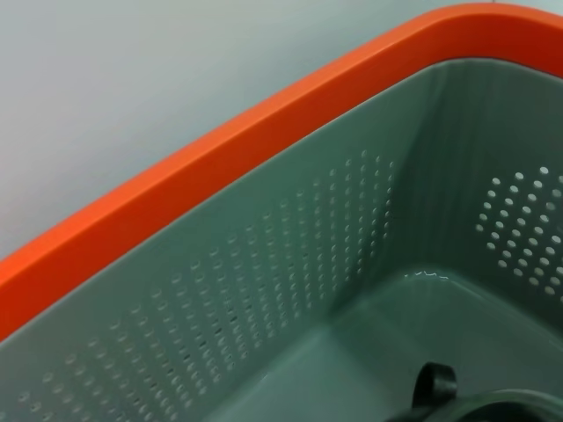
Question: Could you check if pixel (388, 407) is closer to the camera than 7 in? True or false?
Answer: False.

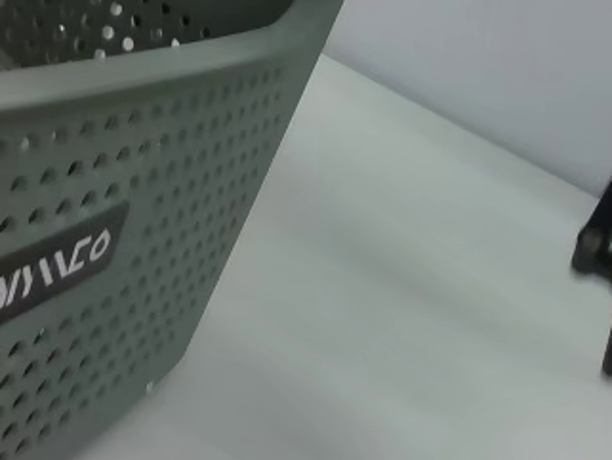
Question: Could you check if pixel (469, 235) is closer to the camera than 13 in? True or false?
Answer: False.

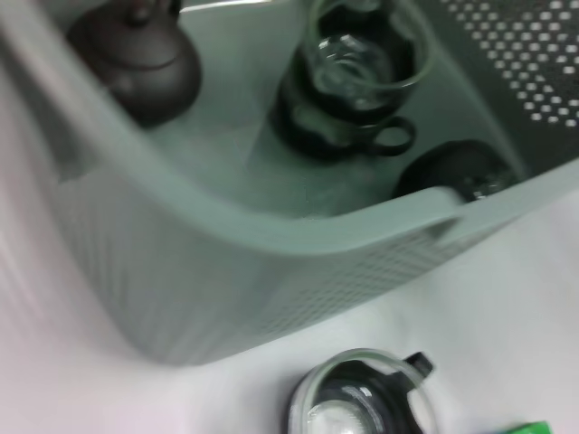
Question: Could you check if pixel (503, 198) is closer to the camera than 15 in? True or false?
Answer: True.

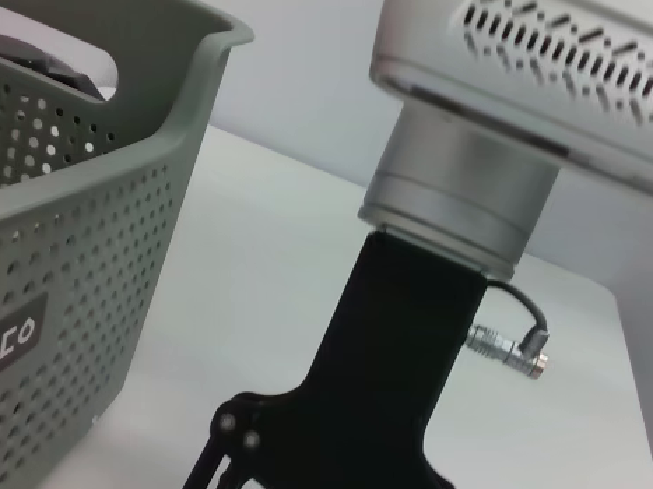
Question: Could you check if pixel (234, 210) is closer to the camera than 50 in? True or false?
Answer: True.

